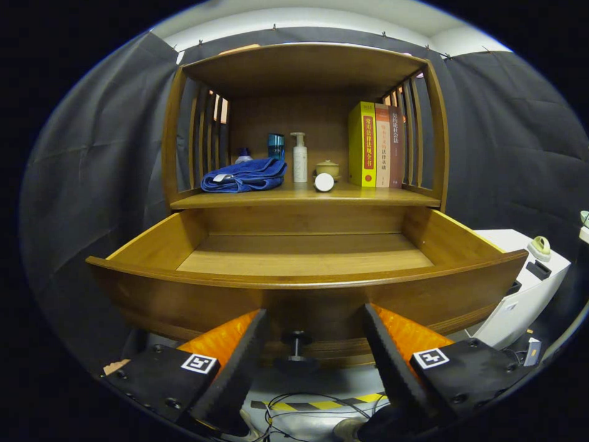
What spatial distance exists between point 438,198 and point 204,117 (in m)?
0.62

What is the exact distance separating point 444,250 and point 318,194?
26.4cm

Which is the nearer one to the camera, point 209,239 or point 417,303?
point 417,303

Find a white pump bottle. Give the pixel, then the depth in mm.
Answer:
(300, 158), 627 mm

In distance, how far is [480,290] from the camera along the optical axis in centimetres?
13.5

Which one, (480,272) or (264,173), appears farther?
(264,173)

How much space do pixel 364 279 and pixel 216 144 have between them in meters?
0.61

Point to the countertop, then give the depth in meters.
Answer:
[365, 196], 0.355 meters

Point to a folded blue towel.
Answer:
(245,174)

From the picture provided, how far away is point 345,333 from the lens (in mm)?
148

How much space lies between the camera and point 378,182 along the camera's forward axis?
509 mm

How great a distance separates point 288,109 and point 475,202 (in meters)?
1.09

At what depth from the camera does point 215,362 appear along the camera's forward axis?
0.07 m

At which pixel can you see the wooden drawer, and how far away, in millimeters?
(308, 291), 135 millimeters

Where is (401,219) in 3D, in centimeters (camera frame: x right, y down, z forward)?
(26.8, -0.6, 46.8)

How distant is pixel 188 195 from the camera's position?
0.44 m

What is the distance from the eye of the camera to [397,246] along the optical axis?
1.355ft

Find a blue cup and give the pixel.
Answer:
[276,146]

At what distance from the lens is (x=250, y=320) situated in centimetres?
12.3

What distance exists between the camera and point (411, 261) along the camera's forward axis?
1.132 ft

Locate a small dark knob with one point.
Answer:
(296, 340)

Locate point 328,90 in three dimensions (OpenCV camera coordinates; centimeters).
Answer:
(10.0, -50.5, 54.6)
